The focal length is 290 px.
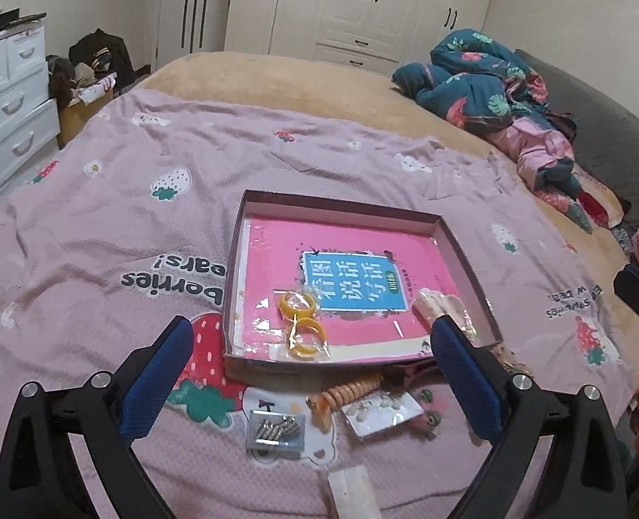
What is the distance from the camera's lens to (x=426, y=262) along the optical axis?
1.324 ft

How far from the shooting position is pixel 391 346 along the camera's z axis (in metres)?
0.297

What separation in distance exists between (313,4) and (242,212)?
97.73 inches

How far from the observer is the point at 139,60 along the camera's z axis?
6.895 feet

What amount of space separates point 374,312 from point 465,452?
0.626 ft

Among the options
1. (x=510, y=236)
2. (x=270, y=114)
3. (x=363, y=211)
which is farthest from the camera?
(x=270, y=114)

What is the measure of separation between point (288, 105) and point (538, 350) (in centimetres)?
80.9

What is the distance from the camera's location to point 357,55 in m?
2.147

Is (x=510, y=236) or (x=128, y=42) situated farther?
(x=128, y=42)

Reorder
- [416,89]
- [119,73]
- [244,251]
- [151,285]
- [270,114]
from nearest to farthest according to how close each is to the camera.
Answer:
[151,285]
[244,251]
[270,114]
[416,89]
[119,73]

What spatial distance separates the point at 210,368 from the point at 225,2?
3.245m

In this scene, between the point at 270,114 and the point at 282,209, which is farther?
the point at 270,114

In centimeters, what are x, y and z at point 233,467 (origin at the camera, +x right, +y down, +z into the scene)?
(-6.4, 16.4, 17.9)

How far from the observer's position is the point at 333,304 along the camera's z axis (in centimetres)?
31.9

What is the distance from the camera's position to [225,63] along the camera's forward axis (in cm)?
102.4

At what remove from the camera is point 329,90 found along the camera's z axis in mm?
943

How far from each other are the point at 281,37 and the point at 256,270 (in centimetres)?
250.9

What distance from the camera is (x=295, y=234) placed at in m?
0.380

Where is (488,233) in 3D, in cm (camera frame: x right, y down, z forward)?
(31.5, -4.3, 47.9)

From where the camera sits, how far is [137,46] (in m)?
1.919

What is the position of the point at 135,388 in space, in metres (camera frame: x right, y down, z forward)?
(-0.051, 0.037, 0.064)

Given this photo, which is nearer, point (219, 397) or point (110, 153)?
point (219, 397)

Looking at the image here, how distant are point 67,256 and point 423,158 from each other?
70.3 centimetres
